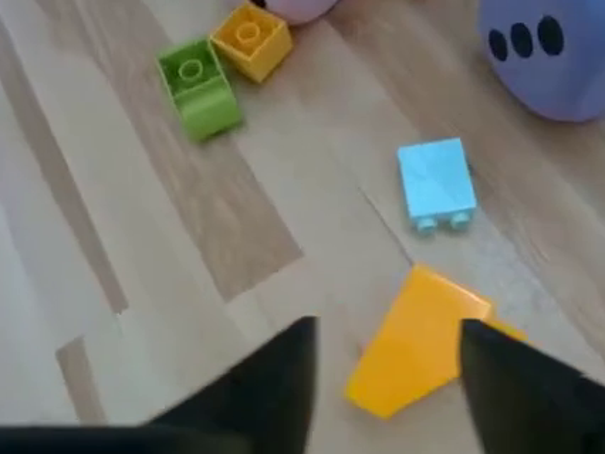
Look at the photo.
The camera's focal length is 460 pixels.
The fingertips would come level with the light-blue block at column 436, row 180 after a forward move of five inches.
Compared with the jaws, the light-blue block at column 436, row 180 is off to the right.
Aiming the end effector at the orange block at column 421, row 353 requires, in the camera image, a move down.
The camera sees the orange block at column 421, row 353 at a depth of seven inches.
